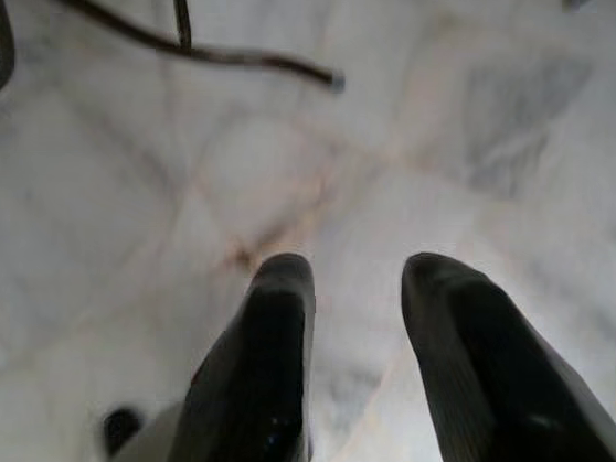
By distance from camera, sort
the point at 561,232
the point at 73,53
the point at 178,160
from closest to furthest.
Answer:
the point at 561,232 < the point at 178,160 < the point at 73,53

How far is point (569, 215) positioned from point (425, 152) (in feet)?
0.726

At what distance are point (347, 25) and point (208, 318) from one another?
536 mm

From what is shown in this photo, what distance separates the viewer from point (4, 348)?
2.290ft

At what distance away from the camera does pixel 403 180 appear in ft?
2.209

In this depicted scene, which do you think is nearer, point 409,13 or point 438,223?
point 438,223

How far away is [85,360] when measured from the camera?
2.205 feet

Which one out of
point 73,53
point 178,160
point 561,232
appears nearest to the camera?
point 561,232

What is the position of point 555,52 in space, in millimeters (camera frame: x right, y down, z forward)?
(401, -289, 733)

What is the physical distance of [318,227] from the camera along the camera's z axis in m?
0.672

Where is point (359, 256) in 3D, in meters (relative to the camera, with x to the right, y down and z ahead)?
(0.076, 0.038, 0.662)

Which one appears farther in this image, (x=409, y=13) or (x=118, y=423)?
(x=409, y=13)

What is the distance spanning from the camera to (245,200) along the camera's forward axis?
2.255 ft

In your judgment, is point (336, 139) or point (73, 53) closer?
point (336, 139)

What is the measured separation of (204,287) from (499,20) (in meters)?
0.658

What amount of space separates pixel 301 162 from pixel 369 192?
0.369 feet

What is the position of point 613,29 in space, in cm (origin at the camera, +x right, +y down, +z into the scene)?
(50.2, -33.2, 75.0)

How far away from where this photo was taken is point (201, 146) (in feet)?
2.359

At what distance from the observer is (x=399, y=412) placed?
0.623 meters

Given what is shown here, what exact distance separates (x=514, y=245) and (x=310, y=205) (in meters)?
0.300

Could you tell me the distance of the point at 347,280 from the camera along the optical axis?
2.160 feet

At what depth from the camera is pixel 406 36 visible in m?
0.758

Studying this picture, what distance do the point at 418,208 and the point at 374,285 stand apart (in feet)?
0.427
